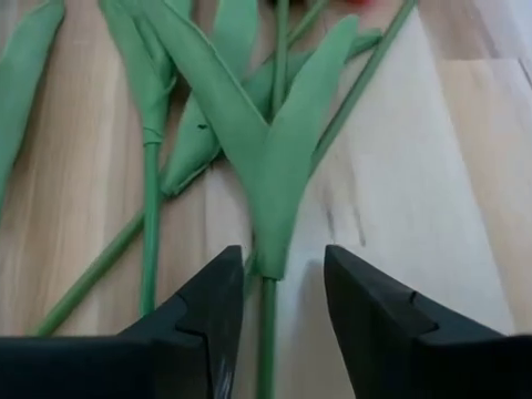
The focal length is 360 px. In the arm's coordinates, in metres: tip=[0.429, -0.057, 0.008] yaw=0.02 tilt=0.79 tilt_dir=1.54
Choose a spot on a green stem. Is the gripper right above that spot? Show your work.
Green stem: at (267, 321)
Spot straight below the gripper: (283, 263)
Error right in the image ≈ -0.005 m
Error up in the image ≈ -0.017 m
Image right, in the arm's axes = (cos(yaw), sin(yaw)) = (cos(0.02), sin(0.02)) = (1.000, 0.020)
Image up, in the arm's axes = (-sin(yaw), cos(yaw)) = (-0.020, 1.000)
Move = error right × image right + error up × image up = -0.005 × (1.000, 0.020) + (-0.017) × (-0.020, 1.000) = (-0.005, -0.017) m
Goal = tip + move = (0.429, -0.057) + (-0.005, -0.017) = (0.424, -0.074) m
Distance to move = √((-0.005)² + (-0.017)²) = 0.018 m
Lined up (within 0.02 m)? 0.018 < 0.02, so yes
